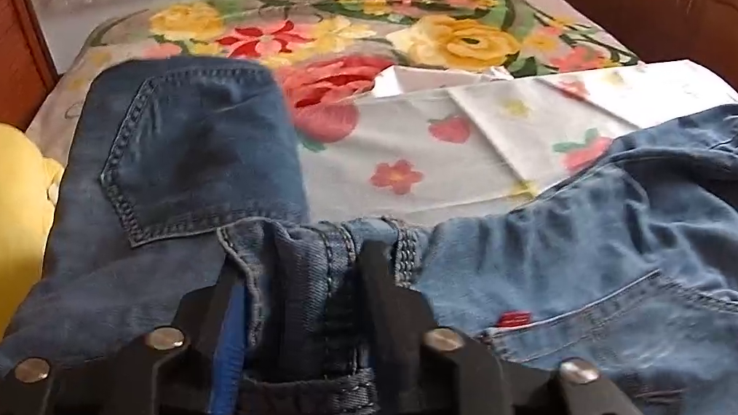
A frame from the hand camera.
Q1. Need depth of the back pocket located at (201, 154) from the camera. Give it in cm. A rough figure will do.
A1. 26

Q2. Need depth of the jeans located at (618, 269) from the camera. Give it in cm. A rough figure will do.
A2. 19

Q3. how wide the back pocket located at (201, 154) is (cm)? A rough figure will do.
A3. 12

